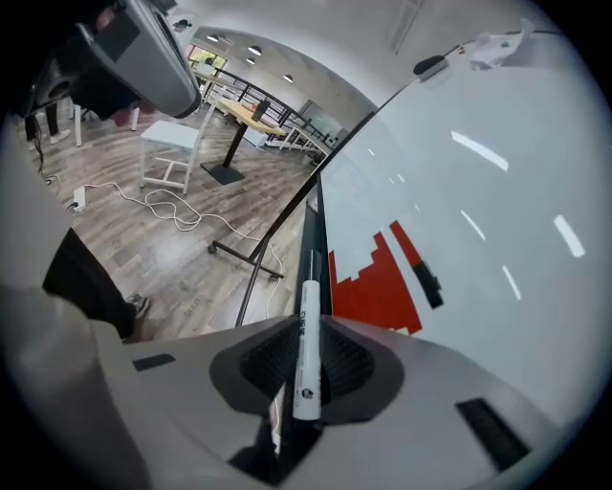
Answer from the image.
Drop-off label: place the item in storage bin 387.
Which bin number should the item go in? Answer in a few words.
Bin 387
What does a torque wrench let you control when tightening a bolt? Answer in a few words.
The tightening force (torque)
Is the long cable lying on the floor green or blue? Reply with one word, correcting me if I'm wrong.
White
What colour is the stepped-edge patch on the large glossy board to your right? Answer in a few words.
Red
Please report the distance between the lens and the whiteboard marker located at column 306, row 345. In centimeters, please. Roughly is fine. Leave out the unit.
10
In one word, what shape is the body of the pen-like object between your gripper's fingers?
Cylindrical
